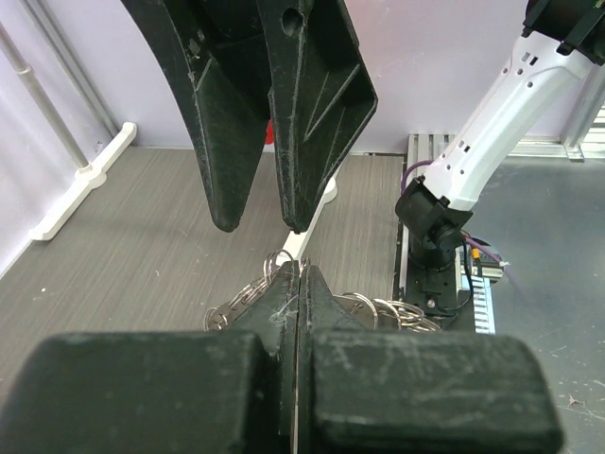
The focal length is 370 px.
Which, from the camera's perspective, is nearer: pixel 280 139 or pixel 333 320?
pixel 333 320

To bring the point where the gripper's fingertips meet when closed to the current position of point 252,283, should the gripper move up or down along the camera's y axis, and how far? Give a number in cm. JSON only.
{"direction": "down", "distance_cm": 6.7}

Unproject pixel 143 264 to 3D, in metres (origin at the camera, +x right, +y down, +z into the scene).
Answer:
(-0.282, 0.063, 0.652)

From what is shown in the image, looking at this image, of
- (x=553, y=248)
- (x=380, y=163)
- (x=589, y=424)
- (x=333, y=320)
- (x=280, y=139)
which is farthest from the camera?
(x=380, y=163)

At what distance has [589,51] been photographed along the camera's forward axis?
0.336 meters

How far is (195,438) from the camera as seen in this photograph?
3.0 centimetres

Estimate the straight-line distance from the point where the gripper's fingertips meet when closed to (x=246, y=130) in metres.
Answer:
0.082

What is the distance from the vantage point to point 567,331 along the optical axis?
476mm

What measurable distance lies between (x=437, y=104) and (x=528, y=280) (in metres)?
0.370

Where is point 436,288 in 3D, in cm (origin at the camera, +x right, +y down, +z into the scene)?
(19.2, 8.6, 53.0)

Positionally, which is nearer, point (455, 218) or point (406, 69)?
point (455, 218)

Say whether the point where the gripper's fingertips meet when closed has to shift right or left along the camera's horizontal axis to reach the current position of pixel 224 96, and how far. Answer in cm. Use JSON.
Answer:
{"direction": "left", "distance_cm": 3.5}

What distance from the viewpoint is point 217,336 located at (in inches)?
1.39

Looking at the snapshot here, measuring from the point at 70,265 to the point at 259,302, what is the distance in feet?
2.328

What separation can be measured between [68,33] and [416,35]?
69.4cm

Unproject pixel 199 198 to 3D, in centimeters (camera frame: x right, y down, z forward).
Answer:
(-20.5, -6.1, 74.0)

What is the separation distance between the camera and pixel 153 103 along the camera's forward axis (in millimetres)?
852

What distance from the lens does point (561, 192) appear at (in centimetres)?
62.2

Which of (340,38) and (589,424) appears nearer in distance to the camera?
(340,38)

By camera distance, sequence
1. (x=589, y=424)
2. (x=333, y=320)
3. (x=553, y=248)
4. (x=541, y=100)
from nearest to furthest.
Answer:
(x=333, y=320) → (x=541, y=100) → (x=589, y=424) → (x=553, y=248)

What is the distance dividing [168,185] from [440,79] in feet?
1.885

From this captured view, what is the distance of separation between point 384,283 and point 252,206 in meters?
0.289

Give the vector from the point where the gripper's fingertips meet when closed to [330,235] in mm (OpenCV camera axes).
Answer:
(49, -5, 485)

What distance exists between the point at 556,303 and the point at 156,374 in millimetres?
599

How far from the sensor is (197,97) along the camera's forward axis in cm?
16.3

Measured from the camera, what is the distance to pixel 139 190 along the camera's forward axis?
0.781 metres

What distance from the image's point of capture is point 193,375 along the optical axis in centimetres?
3.3
